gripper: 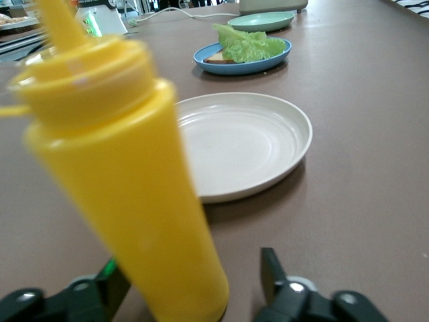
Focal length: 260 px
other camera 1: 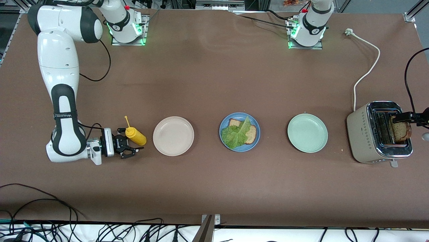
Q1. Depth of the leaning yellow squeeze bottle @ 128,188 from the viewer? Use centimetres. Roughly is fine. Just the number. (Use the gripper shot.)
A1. 8

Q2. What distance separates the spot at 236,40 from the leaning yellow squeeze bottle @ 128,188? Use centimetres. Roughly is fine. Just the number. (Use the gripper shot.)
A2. 50

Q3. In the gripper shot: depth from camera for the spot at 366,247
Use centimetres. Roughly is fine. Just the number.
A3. 18

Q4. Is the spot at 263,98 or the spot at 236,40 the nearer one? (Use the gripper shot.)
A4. spot at 263,98

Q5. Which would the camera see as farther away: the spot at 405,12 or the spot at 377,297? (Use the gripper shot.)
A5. spot at 405,12

